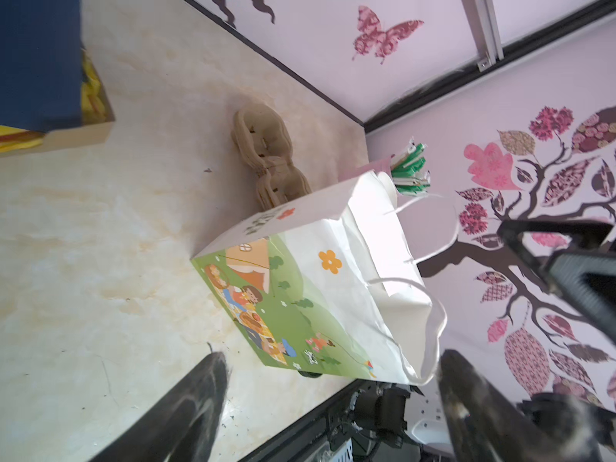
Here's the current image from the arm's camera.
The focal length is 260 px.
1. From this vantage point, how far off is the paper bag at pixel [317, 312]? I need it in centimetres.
29.4 cm
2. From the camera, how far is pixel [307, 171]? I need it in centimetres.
62.9 cm
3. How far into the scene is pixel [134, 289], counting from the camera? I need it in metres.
0.343 m
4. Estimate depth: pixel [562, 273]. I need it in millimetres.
138 mm
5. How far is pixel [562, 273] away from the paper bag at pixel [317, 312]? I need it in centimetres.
21.6 cm
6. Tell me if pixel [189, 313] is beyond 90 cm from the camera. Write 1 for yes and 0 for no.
0
